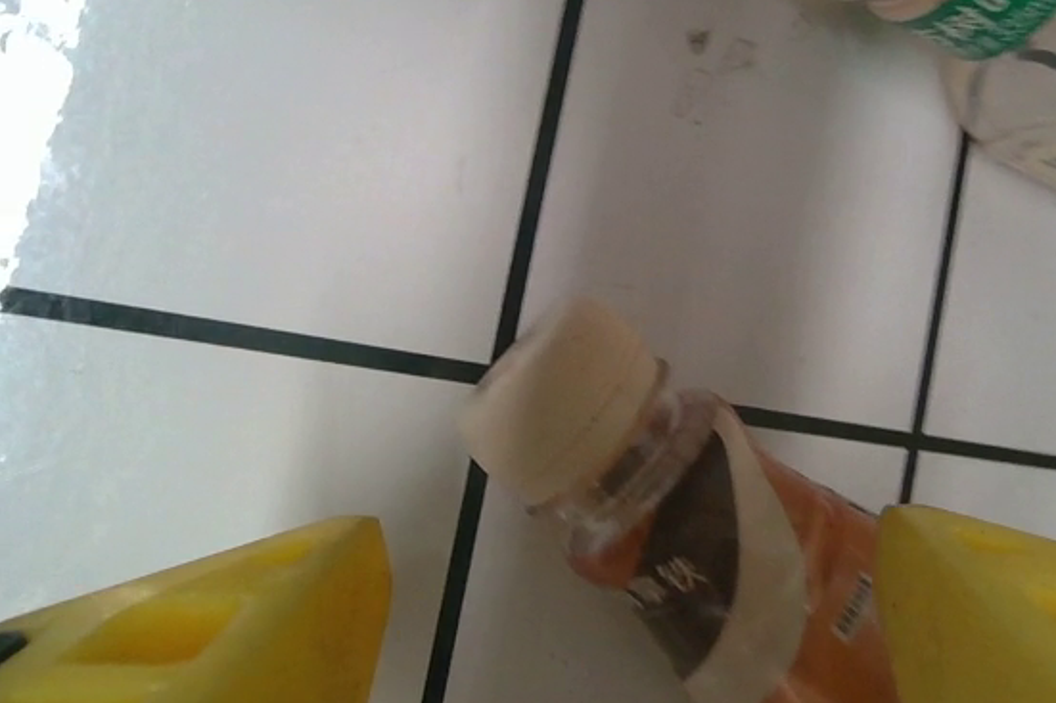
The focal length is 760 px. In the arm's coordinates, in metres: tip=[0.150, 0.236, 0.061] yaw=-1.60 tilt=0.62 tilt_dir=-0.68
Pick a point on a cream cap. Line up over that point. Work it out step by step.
Cream cap: pixel (562, 401)
Going straight down, the gripper lands at: (568, 503)
Gap right in the image ≈ -0.001 m
Gap up in the image ≈ 0.016 m
Image right, in the arm's axes = (cos(yaw), sin(yaw)) = (cos(-1.60), sin(-1.60)) = (-0.029, -1.000)
Image up, in the arm's axes = (-sin(yaw), cos(yaw)) = (1.000, -0.029)
Move = gap right × image right + gap up × image up = -0.001 × (-0.029, -1.000) + 0.016 × (1.000, -0.029) = (0.016, 0.001) m
Target = tip + move = (0.150, 0.236) + (0.016, 0.001) = (0.166, 0.237) m
Length of the move = √(0.016² + 0.001²) = 0.016 m
Lined up to begin with (within 0.02 m)? 0.016 < 0.02, so yes
